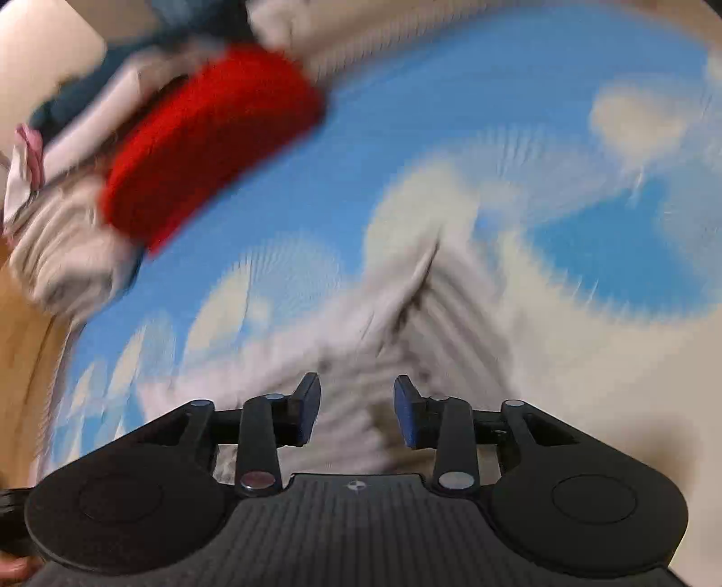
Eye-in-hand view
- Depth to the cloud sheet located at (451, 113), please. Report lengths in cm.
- 43.9 cm.
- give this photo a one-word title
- laundry
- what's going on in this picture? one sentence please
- a black two-fingered gripper is held over a bed with a blue and cream patterned sheet, where a crumpled greyish cloth lies in front of it and a pile of folded fabrics sits further back.
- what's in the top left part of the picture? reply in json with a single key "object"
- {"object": "pile of folded fabrics"}
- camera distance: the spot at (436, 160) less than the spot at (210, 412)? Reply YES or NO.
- NO.
